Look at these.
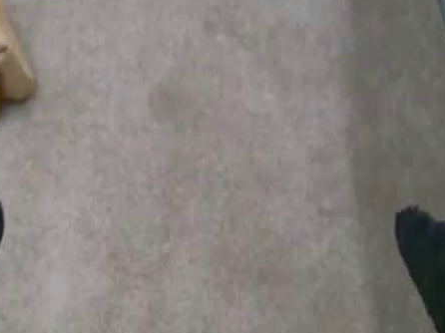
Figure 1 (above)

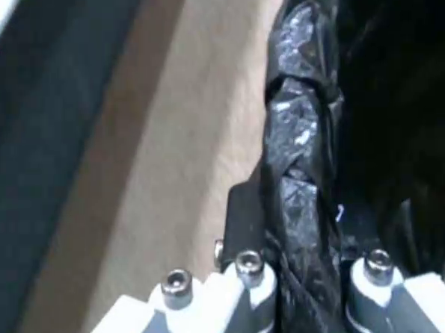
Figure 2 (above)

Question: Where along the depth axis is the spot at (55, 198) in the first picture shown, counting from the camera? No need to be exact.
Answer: 48 centimetres

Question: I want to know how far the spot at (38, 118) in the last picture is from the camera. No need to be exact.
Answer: 26 centimetres

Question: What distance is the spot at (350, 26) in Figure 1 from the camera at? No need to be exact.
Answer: 66 centimetres

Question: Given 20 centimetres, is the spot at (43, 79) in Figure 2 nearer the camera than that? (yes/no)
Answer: no

